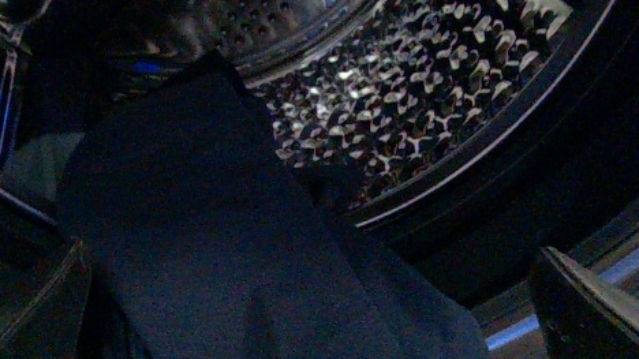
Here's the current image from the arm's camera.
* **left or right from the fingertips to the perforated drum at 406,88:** right
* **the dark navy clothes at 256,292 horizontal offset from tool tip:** left 0.4 inches
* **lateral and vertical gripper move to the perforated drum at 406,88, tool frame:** right 5.1 inches; down 4.9 inches
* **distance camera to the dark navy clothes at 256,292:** 10.1 inches
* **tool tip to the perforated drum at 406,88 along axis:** 15.3 inches
